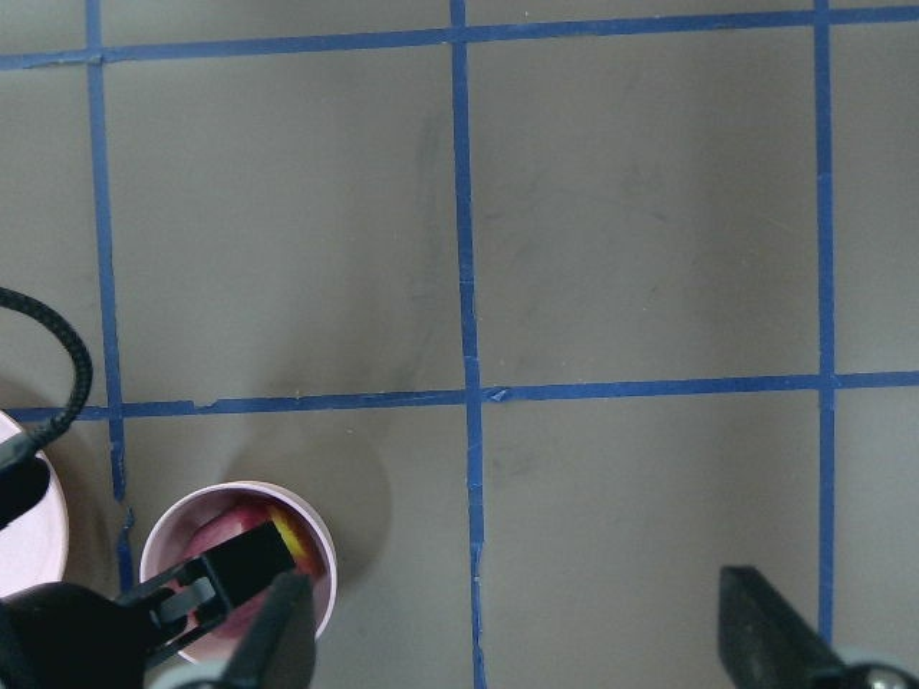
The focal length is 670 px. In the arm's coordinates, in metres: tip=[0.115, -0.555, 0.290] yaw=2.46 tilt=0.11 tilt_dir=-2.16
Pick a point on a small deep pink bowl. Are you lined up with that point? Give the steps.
Small deep pink bowl: pixel (170, 534)
Where the gripper would land: (489, 433)
Error right in the image ≈ -0.197 m
Error up in the image ≈ -0.053 m
Image right, in the arm's axes = (cos(yaw), sin(yaw)) = (cos(2.46), sin(2.46)) = (-0.777, 0.630)
Image up, in the arm's axes = (-sin(yaw), cos(yaw)) = (-0.630, -0.777)
Move = error right · image right + error up · image up = -0.197 · (-0.777, 0.630) + (-0.053) · (-0.630, -0.777) = (0.186, -0.083) m
New position = tip + move = (0.115, -0.555) + (0.186, -0.083) = (0.301, -0.638) m
Distance to move = √(0.186² + (-0.083)²) = 0.204 m
Lined up (within 0.02 m)? 0.204 ≥ 0.02, so no
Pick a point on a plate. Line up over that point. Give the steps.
Plate: pixel (33, 541)
Where the gripper would land: (489, 433)
Error right in the image ≈ -0.311 m
Error up in the image ≈ -0.069 m
Image right, in the arm's axes = (cos(yaw), sin(yaw)) = (cos(2.46), sin(2.46)) = (-0.777, 0.630)
Image up, in the arm's axes = (-sin(yaw), cos(yaw)) = (-0.630, -0.777)
Move = error right · image right + error up · image up = -0.311 · (-0.777, 0.630) + (-0.069) · (-0.630, -0.777) = (0.285, -0.142) m
New position = tip + move = (0.115, -0.555) + (0.285, -0.142) = (0.400, -0.697) m
Distance to move = √(0.285² + (-0.142)²) = 0.318 m
Lined up before moving (within 0.02 m)? 0.318 ≥ 0.02, so no
